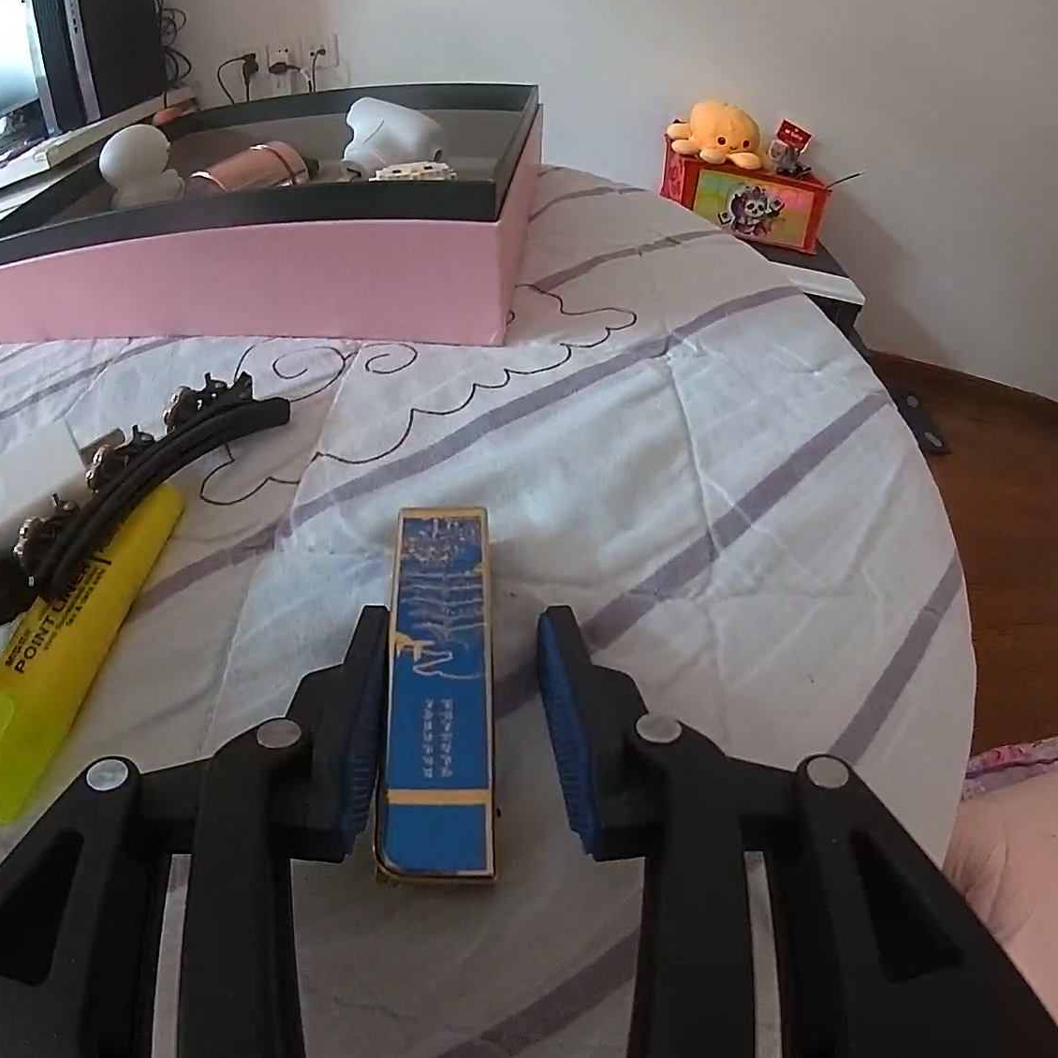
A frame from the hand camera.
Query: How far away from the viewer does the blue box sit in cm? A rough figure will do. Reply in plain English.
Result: Approximately 10cm.
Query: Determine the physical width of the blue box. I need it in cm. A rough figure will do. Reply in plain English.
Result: Around 2cm, I'd say.
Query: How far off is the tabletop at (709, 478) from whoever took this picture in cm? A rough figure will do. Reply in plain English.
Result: I'd estimate 15cm.
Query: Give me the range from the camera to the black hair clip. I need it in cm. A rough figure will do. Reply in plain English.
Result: Its depth is about 14cm.
